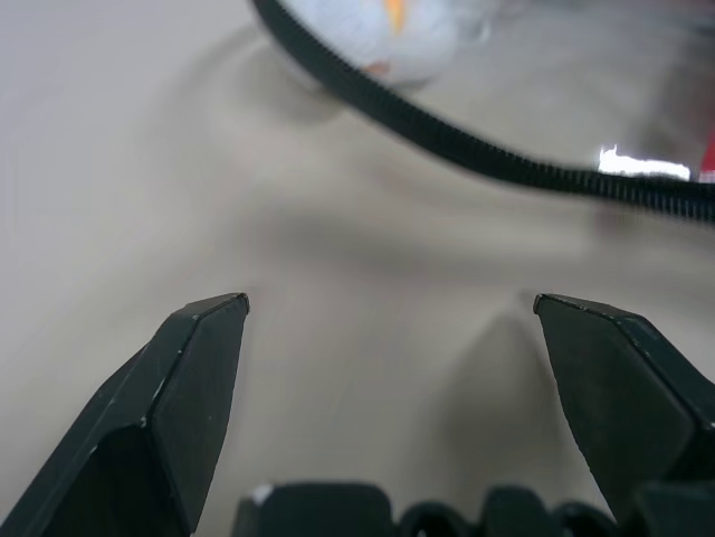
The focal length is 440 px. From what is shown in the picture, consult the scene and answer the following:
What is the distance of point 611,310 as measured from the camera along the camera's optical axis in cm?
8.1

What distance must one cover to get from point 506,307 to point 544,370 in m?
0.019

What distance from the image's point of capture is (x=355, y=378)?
0.109m

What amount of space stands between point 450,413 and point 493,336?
0.078 feet

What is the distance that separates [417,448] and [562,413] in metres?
0.035

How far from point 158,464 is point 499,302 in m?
0.089

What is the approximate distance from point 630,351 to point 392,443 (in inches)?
2.13

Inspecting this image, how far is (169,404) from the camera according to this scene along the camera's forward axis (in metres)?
0.062

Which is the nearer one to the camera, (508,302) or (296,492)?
(296,492)

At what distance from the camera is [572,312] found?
0.088 m

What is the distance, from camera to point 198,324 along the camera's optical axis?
0.245 ft

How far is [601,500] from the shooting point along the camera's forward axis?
88 mm

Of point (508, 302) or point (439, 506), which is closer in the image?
point (439, 506)

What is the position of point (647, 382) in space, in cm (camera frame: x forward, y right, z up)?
(6.5, 4.4, -1.7)

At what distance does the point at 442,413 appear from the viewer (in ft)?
0.338

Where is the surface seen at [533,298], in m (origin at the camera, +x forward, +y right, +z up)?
(0.117, 0.048, -0.007)

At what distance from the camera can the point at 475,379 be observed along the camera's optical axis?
107mm

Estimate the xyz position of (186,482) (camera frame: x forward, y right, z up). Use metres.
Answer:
(0.065, -0.025, -0.032)

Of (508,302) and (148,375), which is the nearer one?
(148,375)

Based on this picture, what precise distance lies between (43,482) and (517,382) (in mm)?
94

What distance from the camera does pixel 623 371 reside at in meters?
0.070
